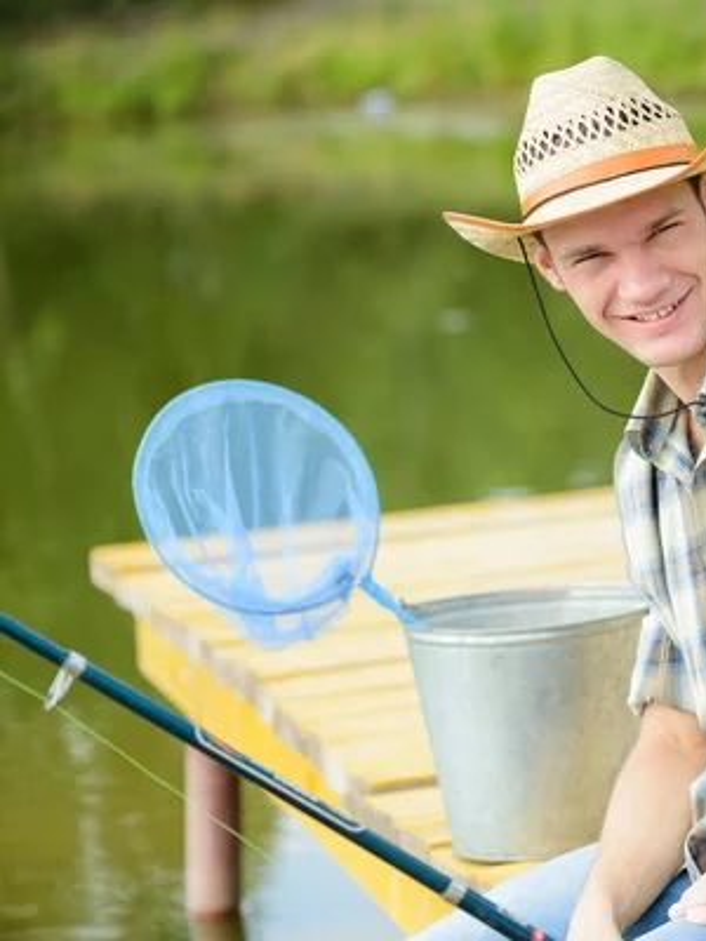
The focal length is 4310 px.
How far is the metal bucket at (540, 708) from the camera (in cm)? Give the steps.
Edges: (524, 588), (524, 862)
Real size ≈ 30.0 cm
Size in the image = 862 − 588 = 274 px
Distance from the camera = focal length × real size / size in the image = 4310 × 30.0 / 274 = 471.9 cm
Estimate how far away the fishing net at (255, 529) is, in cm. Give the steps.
Edges: (217, 380), (290, 646)
Real size ≈ 29.0 cm
Size in the image = √((290 − 217)² + (646 − 380)²) = 276 px
Distance from the camera = focal length × real size / size in the image = 4310 × 29.0 / 276 = 452.9 cm
